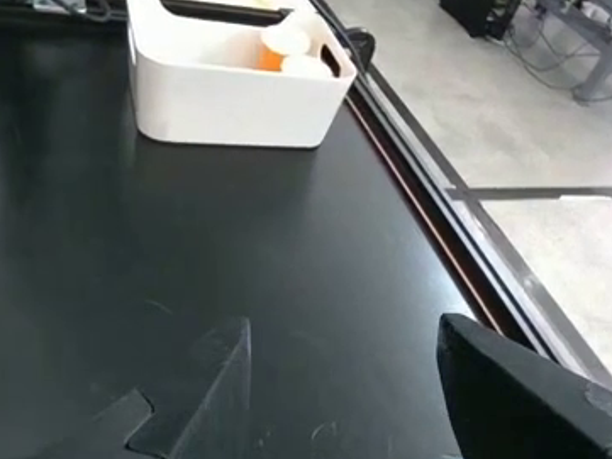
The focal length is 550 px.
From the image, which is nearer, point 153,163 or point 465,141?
point 153,163

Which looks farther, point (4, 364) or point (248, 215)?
point (248, 215)

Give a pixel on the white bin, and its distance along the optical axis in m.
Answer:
(231, 75), 0.451 m

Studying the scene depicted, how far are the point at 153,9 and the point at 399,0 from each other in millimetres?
3406

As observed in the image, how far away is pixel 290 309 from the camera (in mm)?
391

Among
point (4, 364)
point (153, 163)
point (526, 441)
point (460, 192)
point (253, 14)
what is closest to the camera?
point (526, 441)

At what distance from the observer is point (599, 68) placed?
10.088ft

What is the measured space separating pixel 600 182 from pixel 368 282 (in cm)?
246.4

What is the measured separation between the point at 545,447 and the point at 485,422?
0.054 feet

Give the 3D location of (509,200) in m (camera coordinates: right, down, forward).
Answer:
(0.808, -0.113, 2.208)

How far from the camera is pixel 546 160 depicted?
2.546 metres

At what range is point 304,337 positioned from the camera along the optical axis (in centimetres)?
37.5

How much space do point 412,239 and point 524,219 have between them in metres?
1.811

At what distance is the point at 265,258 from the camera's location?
42.0 centimetres

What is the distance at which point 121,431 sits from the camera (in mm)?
62

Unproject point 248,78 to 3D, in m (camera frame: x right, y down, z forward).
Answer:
(-0.047, -0.124, 0.460)

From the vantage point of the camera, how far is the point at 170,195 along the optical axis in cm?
44.3

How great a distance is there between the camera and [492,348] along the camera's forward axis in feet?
0.288
